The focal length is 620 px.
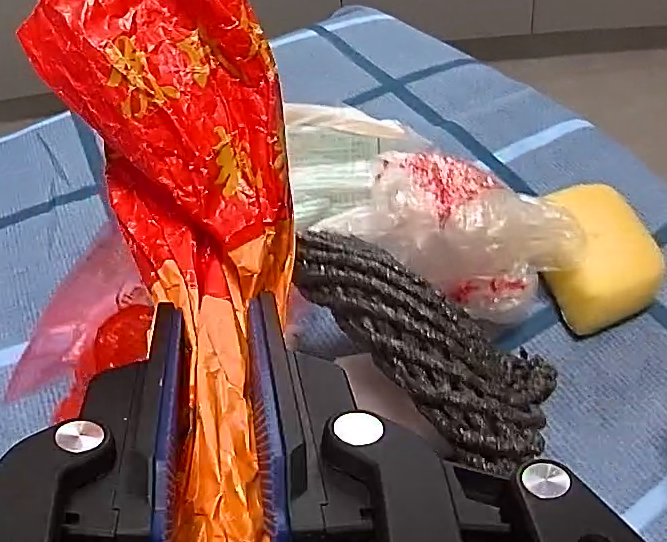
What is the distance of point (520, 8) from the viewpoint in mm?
1197

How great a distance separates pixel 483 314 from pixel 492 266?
0.024 meters

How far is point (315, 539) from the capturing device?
0.071m

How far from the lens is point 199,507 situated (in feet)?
0.313

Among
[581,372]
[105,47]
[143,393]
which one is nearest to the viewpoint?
[143,393]

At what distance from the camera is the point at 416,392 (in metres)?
0.183

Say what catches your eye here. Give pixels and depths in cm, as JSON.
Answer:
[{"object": "crumpled red-orange snack wrapper", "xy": [185, 107], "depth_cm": 12.7}]

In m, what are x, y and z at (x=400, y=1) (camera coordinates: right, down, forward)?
(0.152, -0.534, 1.164)

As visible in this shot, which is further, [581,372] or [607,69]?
[607,69]

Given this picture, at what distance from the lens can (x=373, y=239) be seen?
25.9cm

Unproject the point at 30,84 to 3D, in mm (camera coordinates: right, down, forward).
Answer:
(-670, -407, 1211)

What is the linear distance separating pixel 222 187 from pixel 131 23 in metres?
0.043

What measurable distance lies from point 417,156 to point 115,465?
0.212 metres

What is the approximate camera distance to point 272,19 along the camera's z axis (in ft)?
3.836

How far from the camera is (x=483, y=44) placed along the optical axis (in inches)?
49.54

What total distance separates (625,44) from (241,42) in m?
1.435

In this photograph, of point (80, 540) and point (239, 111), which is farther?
point (239, 111)

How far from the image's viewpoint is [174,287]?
0.122 metres
